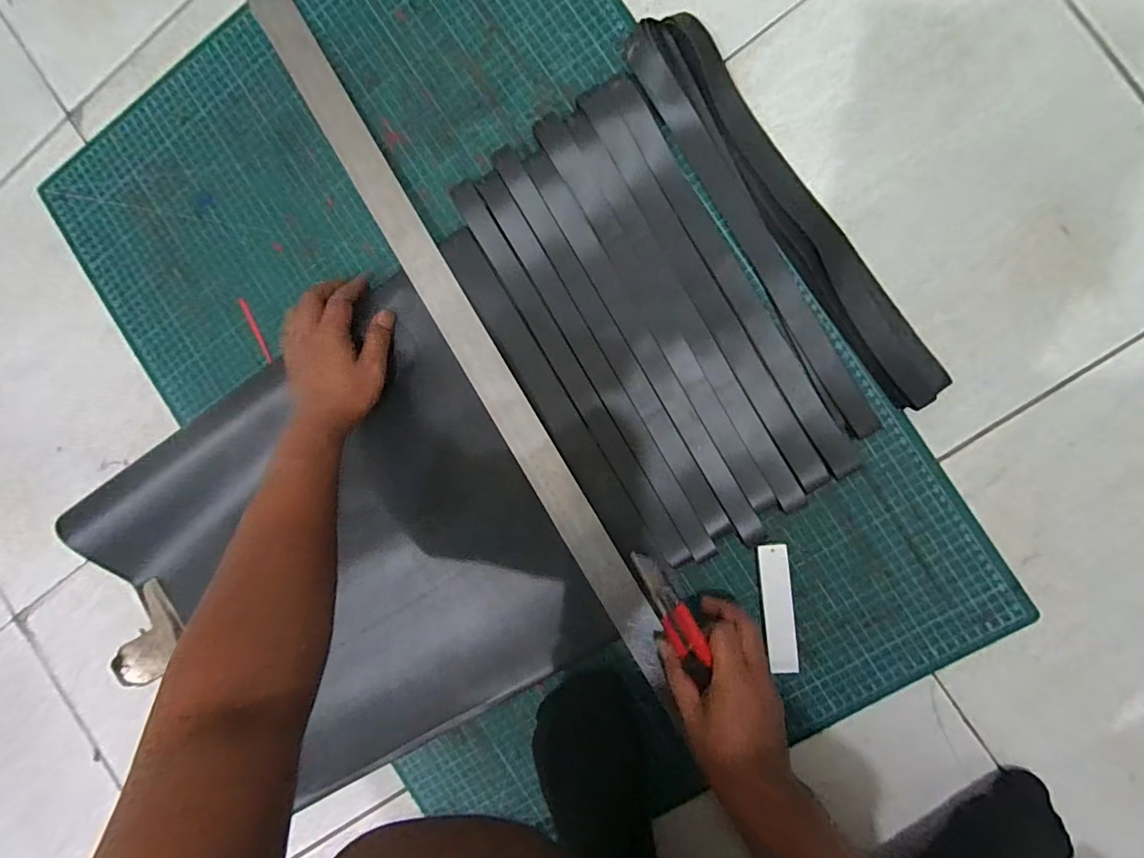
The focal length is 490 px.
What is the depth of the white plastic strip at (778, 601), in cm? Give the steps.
Edges: (771, 543), (784, 674)
Real span ≈ 12.1 cm
Span in pixels = sqrt((784 - 771)^2 + (674 - 543)^2) = 132 px
Depth = focal length * real span / span in pixels = 490 * 12.1 / 132 = 44.9 cm
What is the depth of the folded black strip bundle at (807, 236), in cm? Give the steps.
Edges: (643, 18), (920, 410)
Real span ≈ 41.8 cm
Span in pixels = sqrt((920 - 643)^2 + (410 - 18)^2) = 480 px
Depth = focal length * real span / span in pixels = 490 * 41.8 / 480 = 42.7 cm
